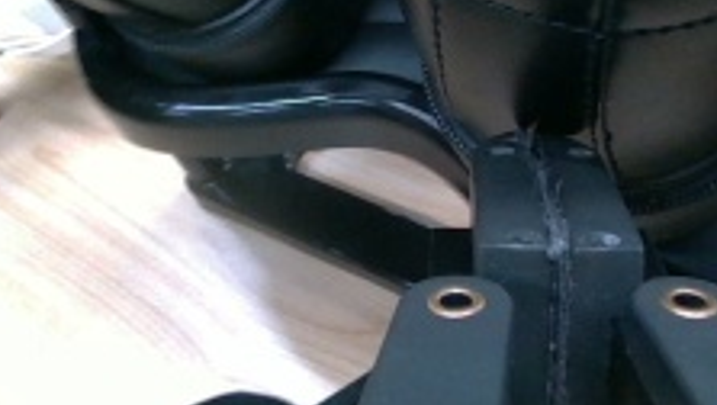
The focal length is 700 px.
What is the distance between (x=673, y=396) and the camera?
62 millimetres

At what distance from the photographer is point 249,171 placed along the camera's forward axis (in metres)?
0.326

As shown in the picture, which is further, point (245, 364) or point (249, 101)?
point (245, 364)

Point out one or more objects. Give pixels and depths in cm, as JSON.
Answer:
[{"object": "black shoe", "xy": [696, 11], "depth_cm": 7.7}]

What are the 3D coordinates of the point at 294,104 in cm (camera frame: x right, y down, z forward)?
(-1.8, -2.8, 20.4)

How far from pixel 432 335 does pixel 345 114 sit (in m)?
0.137

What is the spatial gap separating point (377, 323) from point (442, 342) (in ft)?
0.719

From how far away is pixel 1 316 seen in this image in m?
0.334

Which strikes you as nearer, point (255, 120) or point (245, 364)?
point (255, 120)

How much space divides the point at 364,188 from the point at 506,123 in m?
0.199

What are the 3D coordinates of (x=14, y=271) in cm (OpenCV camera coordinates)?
(-15.2, 3.0, 34.6)

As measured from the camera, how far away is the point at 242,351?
0.293 m

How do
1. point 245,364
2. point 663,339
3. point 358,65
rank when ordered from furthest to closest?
point 245,364
point 358,65
point 663,339

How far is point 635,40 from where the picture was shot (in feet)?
0.271

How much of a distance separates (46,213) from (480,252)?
32.2 centimetres

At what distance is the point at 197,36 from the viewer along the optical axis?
0.639 ft

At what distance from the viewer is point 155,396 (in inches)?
11.55

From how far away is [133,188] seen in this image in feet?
1.165
